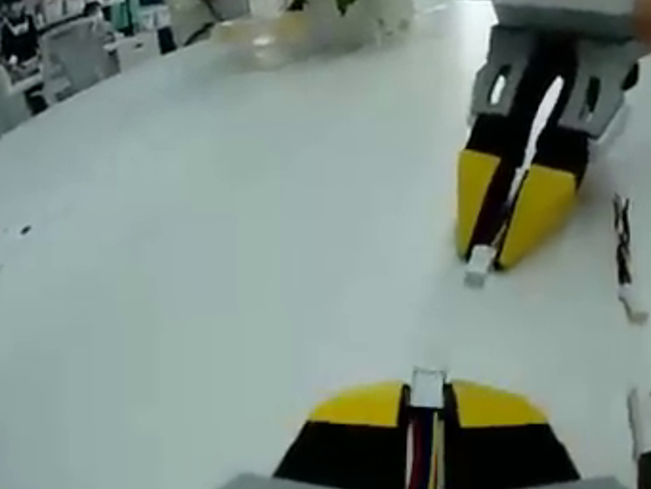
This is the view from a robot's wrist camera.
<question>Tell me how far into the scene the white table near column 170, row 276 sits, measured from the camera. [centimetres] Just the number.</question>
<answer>20.4</answer>
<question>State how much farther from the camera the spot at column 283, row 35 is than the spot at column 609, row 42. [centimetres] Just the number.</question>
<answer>43.8</answer>
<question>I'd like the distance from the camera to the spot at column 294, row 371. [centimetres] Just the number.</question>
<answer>14.7</answer>
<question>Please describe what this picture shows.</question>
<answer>Two robotic grippers with black and yellow fingers each hold a small white connector with wires above a white surface, with a cluttered room in the background.</answer>
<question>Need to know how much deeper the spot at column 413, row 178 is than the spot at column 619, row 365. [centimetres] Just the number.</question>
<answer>13.1</answer>
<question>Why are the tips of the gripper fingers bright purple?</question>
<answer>They are yellow, not purple.</answer>
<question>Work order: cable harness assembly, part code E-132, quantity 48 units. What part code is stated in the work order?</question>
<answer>E-132</answer>
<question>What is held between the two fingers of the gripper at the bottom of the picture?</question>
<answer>A small white connector with wires.</answer>
